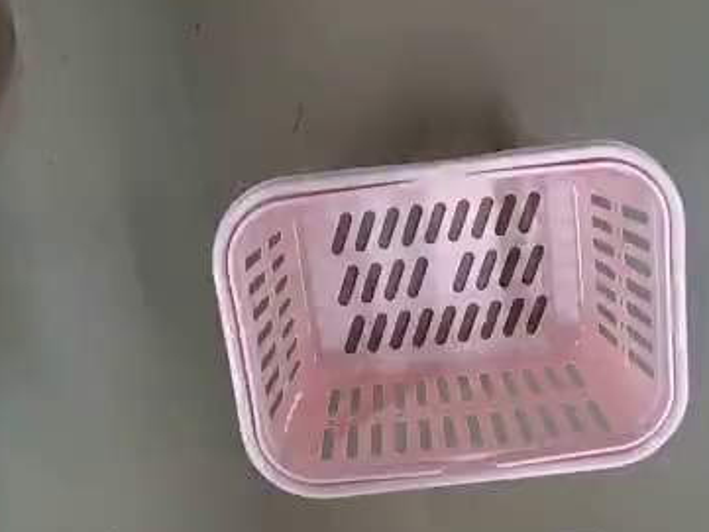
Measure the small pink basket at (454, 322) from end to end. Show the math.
Real size ≈ 27.5 cm
Edge pixels: (228, 347), (683, 296)
Size in the image = √((683 - 228)² + (347 - 296)²) = 458 px
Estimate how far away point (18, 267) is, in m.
0.604
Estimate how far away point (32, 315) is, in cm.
61.3
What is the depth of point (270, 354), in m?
0.508
